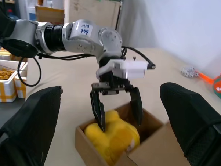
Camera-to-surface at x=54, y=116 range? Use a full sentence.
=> The depth of the surface at x=54, y=116 is 8.6 centimeters.
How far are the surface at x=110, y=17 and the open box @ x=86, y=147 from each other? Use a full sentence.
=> A straight line from the surface at x=110, y=17 to the open box @ x=86, y=147 would be 102.1 centimeters long.
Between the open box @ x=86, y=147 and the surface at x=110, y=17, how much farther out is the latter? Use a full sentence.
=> The depth gap between the open box @ x=86, y=147 and the farther surface at x=110, y=17 is 83.4 centimeters.
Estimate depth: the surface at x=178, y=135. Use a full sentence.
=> From where the picture was taken, the surface at x=178, y=135 is about 8.0 centimeters away.
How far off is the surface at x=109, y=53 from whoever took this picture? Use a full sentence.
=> Looking through the camera, the surface at x=109, y=53 is about 28.7 centimeters away.
